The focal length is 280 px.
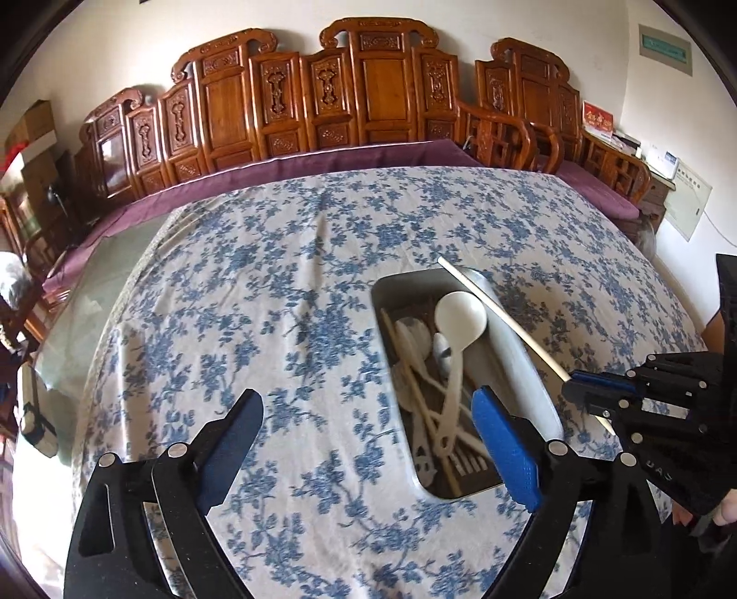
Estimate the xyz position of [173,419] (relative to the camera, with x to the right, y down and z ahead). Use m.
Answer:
(-0.205, 0.111, 0.232)

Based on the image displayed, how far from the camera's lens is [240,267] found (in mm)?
380

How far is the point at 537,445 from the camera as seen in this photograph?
0.072 m

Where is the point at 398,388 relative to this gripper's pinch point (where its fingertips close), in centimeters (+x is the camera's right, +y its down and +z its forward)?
(2.7, 3.0, 11.0)

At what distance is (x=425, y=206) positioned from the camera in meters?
0.472

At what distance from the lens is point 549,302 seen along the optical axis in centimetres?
32.0

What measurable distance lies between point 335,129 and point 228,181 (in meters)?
0.500

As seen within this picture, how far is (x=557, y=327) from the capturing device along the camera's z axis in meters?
0.293

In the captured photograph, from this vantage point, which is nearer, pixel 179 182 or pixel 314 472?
pixel 314 472

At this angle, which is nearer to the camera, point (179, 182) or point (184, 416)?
point (184, 416)

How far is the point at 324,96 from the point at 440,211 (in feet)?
3.055

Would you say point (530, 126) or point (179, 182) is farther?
point (179, 182)

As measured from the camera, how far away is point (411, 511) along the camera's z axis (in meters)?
0.183

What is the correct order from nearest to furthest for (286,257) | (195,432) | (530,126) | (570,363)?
(195,432) → (570,363) → (286,257) → (530,126)

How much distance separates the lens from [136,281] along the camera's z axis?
382 mm

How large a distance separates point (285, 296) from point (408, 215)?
249 millimetres

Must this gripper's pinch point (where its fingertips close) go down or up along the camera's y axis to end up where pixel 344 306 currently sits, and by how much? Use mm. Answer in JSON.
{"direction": "up", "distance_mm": 43}

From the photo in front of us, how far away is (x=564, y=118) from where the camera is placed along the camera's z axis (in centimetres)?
98.9

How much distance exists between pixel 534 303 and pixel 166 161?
4.954 feet

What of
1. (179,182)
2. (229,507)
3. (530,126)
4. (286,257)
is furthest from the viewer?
(179,182)

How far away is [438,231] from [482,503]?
0.374 m

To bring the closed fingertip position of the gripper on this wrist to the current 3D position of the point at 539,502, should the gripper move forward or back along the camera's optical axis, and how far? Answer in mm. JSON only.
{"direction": "back", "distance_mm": 75}

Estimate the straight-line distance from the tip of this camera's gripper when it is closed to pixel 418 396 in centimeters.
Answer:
11.7

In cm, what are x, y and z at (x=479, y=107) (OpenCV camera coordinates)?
(47.2, -87.6, 90.2)

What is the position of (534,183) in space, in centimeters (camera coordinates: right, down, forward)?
(42.4, -33.4, 57.8)

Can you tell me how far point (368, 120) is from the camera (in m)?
1.018

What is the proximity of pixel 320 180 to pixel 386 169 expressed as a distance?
0.502 ft
